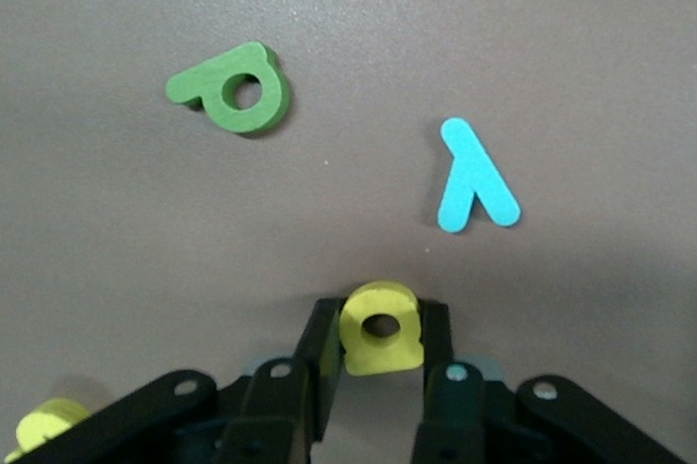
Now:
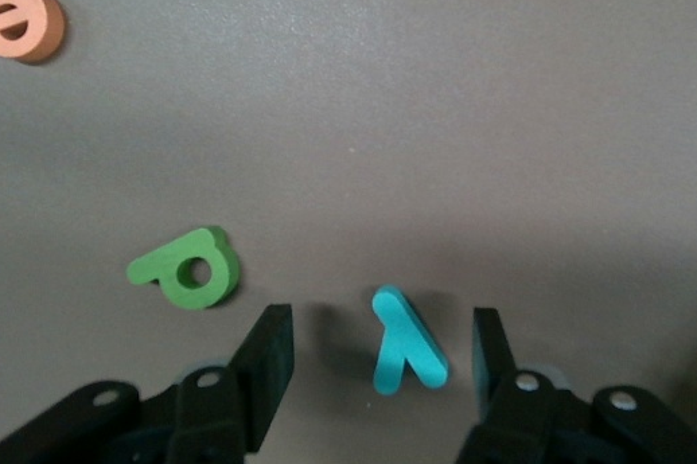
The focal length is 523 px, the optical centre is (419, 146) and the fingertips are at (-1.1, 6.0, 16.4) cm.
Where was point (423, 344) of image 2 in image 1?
[494, 175]
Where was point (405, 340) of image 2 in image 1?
[475, 171]
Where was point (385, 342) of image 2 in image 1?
[453, 174]
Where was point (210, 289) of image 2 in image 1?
[260, 110]
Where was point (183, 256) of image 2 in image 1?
[230, 71]
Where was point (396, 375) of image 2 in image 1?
[463, 212]
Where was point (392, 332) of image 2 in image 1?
[461, 163]
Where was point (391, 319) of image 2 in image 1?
[461, 148]
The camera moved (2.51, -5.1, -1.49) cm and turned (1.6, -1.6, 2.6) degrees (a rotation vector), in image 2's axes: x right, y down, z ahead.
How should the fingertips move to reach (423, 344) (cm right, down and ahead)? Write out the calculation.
Match in image 1: (494, 175)
Lens distortion: small
Corrected for the turn = (494, 175) rotated by (-1.6, 1.6, -2.6) degrees = (511, 186)
Disparity in y = 186 - 344 = -158 px
Pixels from centre = 186 - 146 = 40 px
Depth = (focal length * move down - pixels from centre * move ahead) / disparity = (523 * (-5.1) - 40 * (-1.49)) / (-158) = (-2667.3 - (-59.6)) / (-158) = -2607.7 / (-158) = 16.5 cm
Right of the camera = (x - centre x) * depth / focal length = (423 - 419) * 16.5 / 523 = 0.1 cm
Down from the camera = (y - centre y) * depth / focal length = (344 - 146) * 16.5 / 523 = 6.2 cm
From the fingertips = (right, down, depth) - fingertips = (0.1, 6.2, 16.5) - (-1.1, 6.0, 16.4) = (1.2, 0.2, 0.1) cm
Would the fingertips close on that exact spot? yes
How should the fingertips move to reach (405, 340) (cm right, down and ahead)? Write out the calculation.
Match in image 1: (475, 171)
Lens distortion: small
Corrected for the turn = (475, 171) rotated by (-1.6, 1.6, -2.6) degrees = (491, 183)
Disparity in y = 183 - 340 = -157 px
Pixels from centre = 183 - 146 = 37 px
Depth = (focal length * move down - pixels from centre * move ahead) / disparity = (523 * (-5.1) - 37 * (-1.49)) / (-157) = (-2667.3 - (-55.13)) / (-157) = -2612.17 / (-157) = 16.6 cm
Right of the camera = (x - centre x) * depth / focal length = (405 - 419) * 16.6 / 523 = -0.4 cm
Down from the camera = (y - centre y) * depth / focal length = (340 - 146) * 16.6 / 523 = 6.2 cm
From the fingertips = (right, down, depth) - fingertips = (-0.4, 6.2, 16.6) - (-1.1, 6.0, 16.4) = (0.7, 0.2, 0.2) cm
Would the fingertips close on that exact spot? yes
